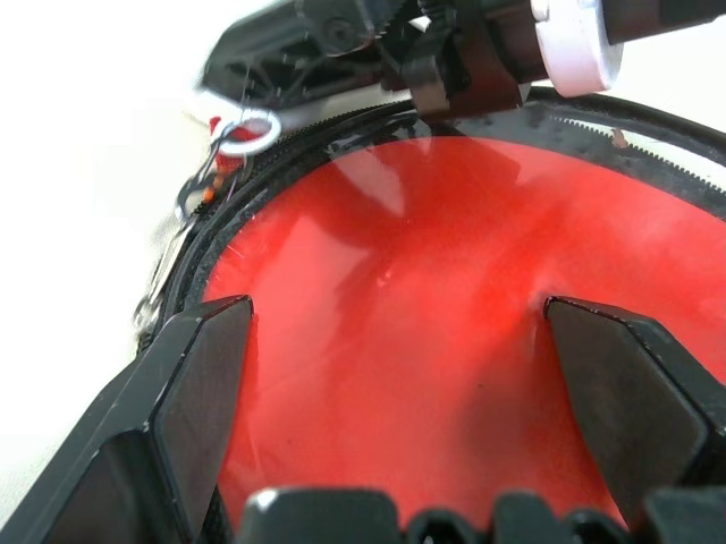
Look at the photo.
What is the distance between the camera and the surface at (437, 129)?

13.4 centimetres

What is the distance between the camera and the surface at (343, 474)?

8.8 centimetres

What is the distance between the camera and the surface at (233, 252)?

11.4 centimetres

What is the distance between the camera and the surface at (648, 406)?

6.7 centimetres

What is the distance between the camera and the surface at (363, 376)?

9.9 centimetres

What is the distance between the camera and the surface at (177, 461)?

6.2 centimetres

